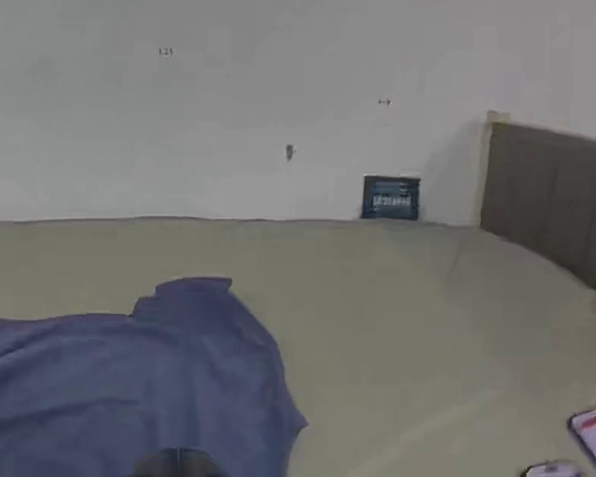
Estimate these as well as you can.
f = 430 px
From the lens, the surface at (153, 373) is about 17.9 inches away.
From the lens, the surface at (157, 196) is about 46.4 inches away.
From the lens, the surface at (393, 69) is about 46.3 inches away.
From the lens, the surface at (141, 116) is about 43.6 inches away.
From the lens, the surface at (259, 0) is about 41.9 inches away.
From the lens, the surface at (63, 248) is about 33.6 inches away.
